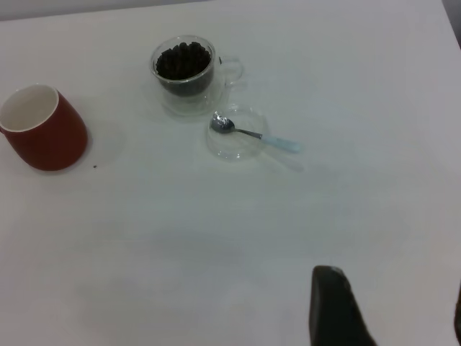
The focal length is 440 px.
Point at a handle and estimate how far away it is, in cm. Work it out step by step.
Location: (289, 145)
Endpoints: (261, 139), (300, 149)
Apparent size = √((300 - 261)² + (149 - 139)²) = 40 px
Physical size ≈ 5.3 cm
Distance = focal length × physical size / apparent size = 440 × 5.3 / 40 = 58.3 cm
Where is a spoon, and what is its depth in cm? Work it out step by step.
Location: (223, 125)
Endpoints: (212, 120), (297, 152)
Apparent size = √((297 - 212)² + (152 - 120)²) = 91 px
Physical size ≈ 12.6 cm
Distance = focal length × physical size / apparent size = 440 × 12.6 / 91 = 60.9 cm
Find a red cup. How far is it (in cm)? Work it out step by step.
Location: (40, 124)
Endpoints: (16, 150), (71, 106)
Apparent size = √((71 - 16)² + (150 - 106)²) = 70 px
Physical size ≈ 8.8 cm
Distance = focal length × physical size / apparent size = 440 × 8.8 / 70 = 55.3 cm
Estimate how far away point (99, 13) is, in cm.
74.8
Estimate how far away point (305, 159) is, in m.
0.551
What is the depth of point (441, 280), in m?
0.457
